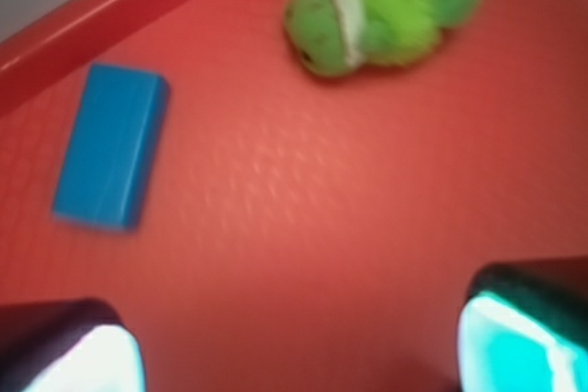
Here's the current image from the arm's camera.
I'm about to grab the block at pixel 123,101. How wide is it in inches?
roughly 1.2 inches
How far is the green toy at pixel 386,19 from the block at pixel 123,101 in inches?
roughly 4.0 inches
Can u tell how long the block at pixel 123,101 is
Measure in inches.
roughly 2.3 inches
How far does the block at pixel 123,101 lie from the point of view of this shot in inches?
roughly 6.4 inches
